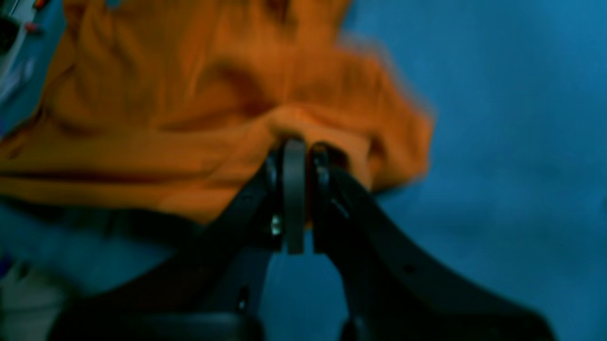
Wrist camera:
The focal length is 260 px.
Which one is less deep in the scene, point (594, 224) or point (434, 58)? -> Point (594, 224)
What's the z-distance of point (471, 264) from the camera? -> 17.2 centimetres
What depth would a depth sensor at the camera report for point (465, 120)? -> 18.8 centimetres
